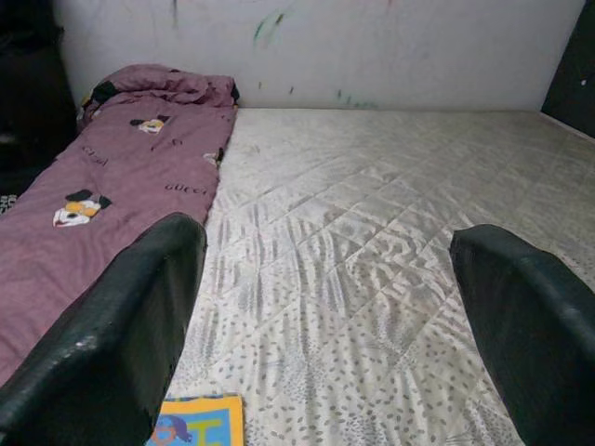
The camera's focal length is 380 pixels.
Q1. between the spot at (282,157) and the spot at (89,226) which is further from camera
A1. the spot at (282,157)

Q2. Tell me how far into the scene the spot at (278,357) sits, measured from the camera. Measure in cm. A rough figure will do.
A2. around 54 centimeters

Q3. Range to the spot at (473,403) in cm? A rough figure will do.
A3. around 49 centimeters

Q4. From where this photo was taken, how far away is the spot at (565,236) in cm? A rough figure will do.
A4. around 82 centimeters

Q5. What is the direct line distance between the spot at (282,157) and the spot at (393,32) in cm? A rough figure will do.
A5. around 68 centimeters

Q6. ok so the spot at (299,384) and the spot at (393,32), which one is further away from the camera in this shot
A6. the spot at (393,32)

